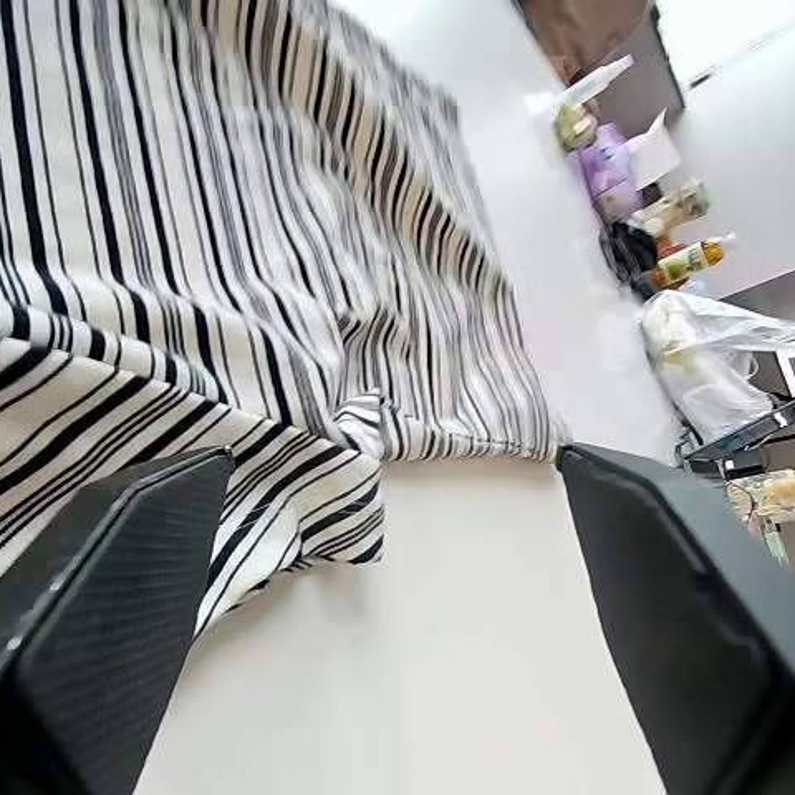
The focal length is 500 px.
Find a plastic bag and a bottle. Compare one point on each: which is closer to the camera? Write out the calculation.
Plastic bag: pixel (704, 340), depth ≈ 79.1 cm
Bottle: pixel (704, 255), depth ≈ 100.9 cm
Comparison: 79.1 < 100.9
Answer: plastic bag
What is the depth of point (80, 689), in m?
0.058
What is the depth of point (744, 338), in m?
0.753
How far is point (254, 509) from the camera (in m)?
0.156
